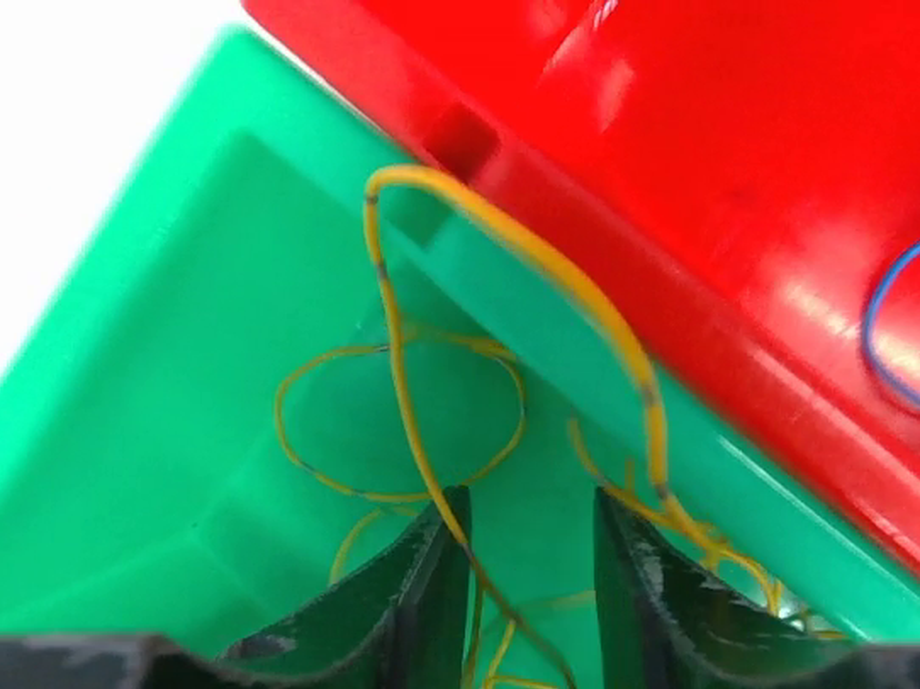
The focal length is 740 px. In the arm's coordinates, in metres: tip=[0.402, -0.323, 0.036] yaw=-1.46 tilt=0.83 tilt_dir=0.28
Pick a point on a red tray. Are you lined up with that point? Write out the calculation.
Red tray: pixel (717, 140)
Where the gripper would land if lowered vertically: (546, 485)
Gap right in the picture ≈ 0.036 m
Gap up in the picture ≈ 0.074 m
Picture right, in the arm's axes = (cos(yaw), sin(yaw)) = (cos(-1.46), sin(-1.46)) = (0.111, -0.994)
Picture up, in the arm's axes = (-sin(yaw), cos(yaw)) = (0.994, 0.111)
Move = gap right * picture right + gap up * picture up = 0.036 * (0.111, -0.994) + 0.074 * (0.994, 0.111) = (0.078, -0.028) m
Target = tip + move = (0.402, -0.323) + (0.078, -0.028) = (0.480, -0.351) m
Length of the move = sqrt(0.078^2 + (-0.028)^2) = 0.083 m
Lined up (within 0.02 m)? 0.083 >= 0.02, so no
